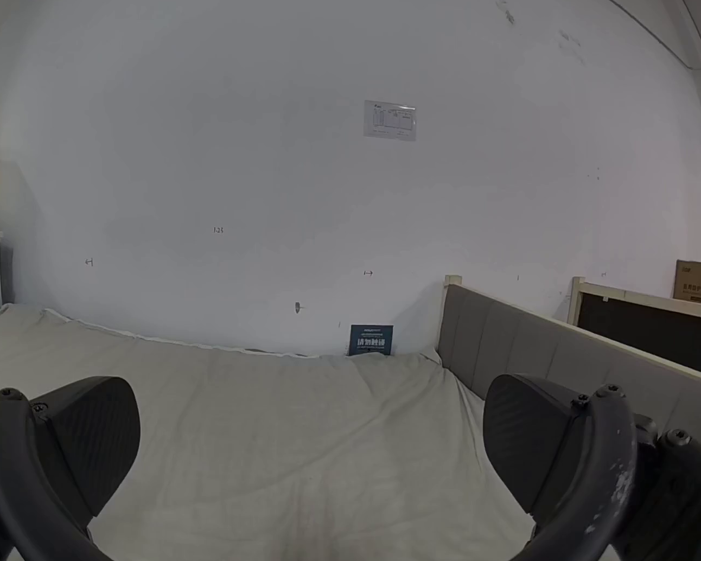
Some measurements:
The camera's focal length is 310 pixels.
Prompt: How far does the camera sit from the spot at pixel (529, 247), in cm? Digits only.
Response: 136.0

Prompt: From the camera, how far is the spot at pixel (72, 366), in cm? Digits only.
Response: 66.9

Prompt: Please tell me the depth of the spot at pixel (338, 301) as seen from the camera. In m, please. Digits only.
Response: 1.256

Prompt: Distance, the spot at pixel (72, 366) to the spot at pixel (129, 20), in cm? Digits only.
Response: 161.3

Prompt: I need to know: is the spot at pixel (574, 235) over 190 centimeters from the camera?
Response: no

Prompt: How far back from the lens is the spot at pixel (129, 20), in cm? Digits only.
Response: 86.6

